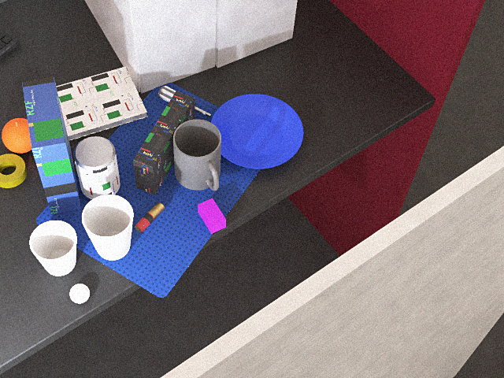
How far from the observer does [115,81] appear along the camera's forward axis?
1634 millimetres

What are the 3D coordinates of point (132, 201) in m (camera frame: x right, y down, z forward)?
(-0.224, 0.023, 1.499)

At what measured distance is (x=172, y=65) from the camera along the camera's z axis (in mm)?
1621

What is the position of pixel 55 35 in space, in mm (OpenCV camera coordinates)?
(-422, -329, 1716)

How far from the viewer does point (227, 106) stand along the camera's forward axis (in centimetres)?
161.0

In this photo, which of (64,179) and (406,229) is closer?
(406,229)

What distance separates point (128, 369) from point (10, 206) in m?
0.889

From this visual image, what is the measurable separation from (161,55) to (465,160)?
4.698 feet

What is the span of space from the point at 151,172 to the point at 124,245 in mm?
145

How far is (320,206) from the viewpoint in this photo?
94.52 inches

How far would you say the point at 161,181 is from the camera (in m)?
1.517

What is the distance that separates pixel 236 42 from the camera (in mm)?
1655

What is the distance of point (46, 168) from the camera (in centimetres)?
135.5

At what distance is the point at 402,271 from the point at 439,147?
1827mm

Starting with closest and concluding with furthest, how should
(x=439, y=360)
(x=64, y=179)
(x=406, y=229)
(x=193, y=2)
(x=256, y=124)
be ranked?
1. (x=406, y=229)
2. (x=64, y=179)
3. (x=193, y=2)
4. (x=256, y=124)
5. (x=439, y=360)

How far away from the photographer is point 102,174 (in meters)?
1.423

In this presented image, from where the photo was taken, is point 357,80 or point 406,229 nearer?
point 406,229
